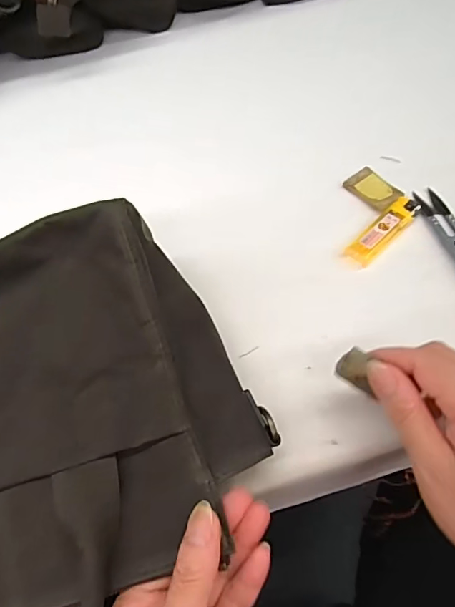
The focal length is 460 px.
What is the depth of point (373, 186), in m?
0.41
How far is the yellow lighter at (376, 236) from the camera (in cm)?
38.1
